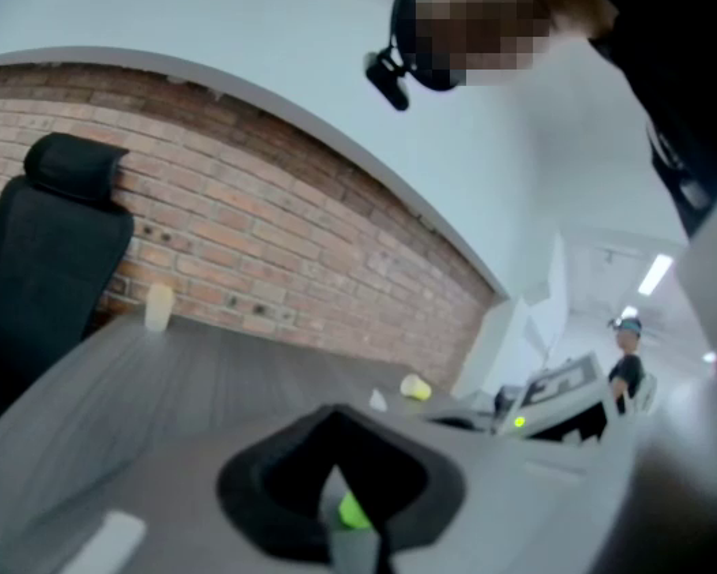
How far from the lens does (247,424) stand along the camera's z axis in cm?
24.8

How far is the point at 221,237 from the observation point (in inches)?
19.51

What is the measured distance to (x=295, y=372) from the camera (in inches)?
18.77

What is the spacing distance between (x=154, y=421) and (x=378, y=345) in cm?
80.6

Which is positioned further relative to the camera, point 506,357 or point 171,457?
point 506,357

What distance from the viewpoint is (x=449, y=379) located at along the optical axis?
1323mm

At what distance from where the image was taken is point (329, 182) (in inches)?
24.99

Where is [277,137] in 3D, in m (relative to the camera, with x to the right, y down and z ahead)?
(-0.229, -0.458, 0.520)

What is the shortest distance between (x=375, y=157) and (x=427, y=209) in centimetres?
29.3

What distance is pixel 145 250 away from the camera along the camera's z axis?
0.383 metres

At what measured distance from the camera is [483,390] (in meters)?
1.216

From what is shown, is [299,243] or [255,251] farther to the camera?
[299,243]

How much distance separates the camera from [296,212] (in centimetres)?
59.7

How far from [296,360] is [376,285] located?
423mm

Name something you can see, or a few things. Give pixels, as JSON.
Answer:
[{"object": "green cup", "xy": [351, 511]}]

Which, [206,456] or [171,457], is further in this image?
[206,456]

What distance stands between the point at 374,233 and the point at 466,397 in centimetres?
122.2

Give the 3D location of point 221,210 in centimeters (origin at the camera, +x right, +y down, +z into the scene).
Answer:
(-37.2, -22.0, 48.3)
